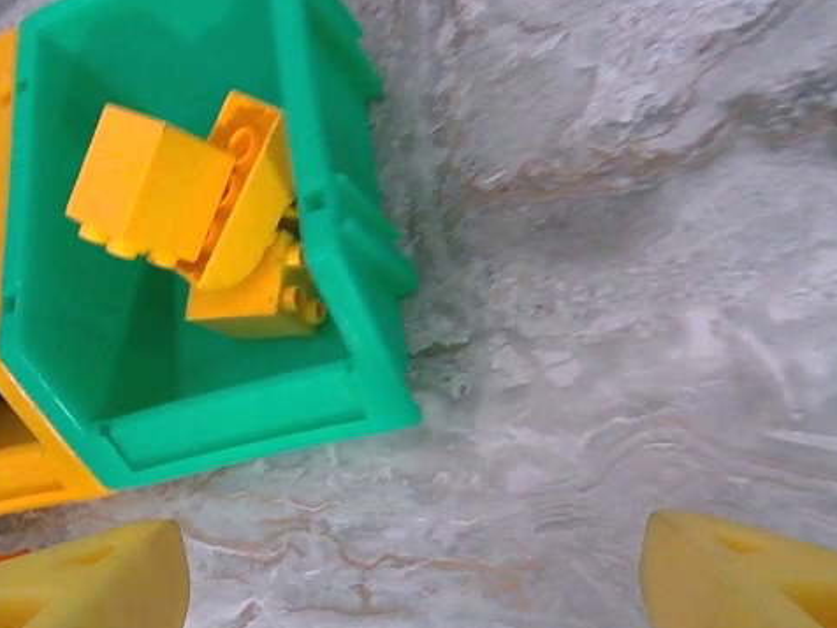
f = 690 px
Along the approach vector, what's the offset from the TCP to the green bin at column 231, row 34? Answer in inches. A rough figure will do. 9
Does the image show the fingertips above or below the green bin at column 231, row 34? below
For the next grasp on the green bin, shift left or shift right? left
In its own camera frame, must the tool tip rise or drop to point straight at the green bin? up
